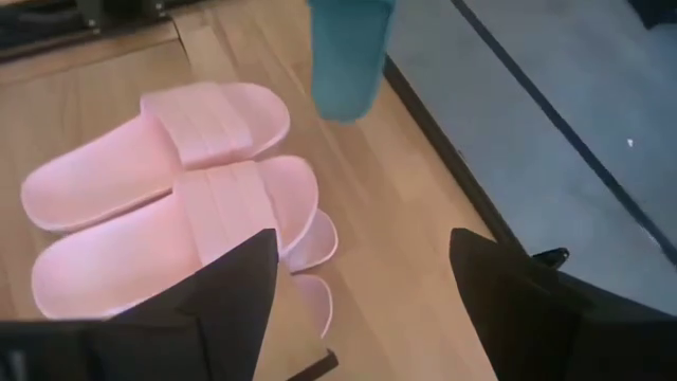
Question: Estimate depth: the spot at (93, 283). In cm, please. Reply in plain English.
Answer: In camera coordinates, the spot at (93, 283) has a depth of 28.5 centimeters.

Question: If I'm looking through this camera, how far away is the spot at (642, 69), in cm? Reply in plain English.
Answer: The depth at the spot at (642, 69) is 199.2 centimeters.

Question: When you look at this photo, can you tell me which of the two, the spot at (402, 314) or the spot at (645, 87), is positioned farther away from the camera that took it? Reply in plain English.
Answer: Of the spot at (402, 314) and the spot at (645, 87), the more remote from the camera is the spot at (645, 87).

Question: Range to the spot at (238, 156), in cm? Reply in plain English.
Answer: The spot at (238, 156) lies at roughly 33.0 centimeters from the camera.

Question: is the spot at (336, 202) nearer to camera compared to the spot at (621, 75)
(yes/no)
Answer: Yes

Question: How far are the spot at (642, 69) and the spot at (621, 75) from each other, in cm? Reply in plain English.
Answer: The distance of the spot at (642, 69) from the spot at (621, 75) is about 16.6 centimeters.

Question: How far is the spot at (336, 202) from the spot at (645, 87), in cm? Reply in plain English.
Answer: The straight-line distance between the spot at (336, 202) and the spot at (645, 87) is 232.4 centimeters.

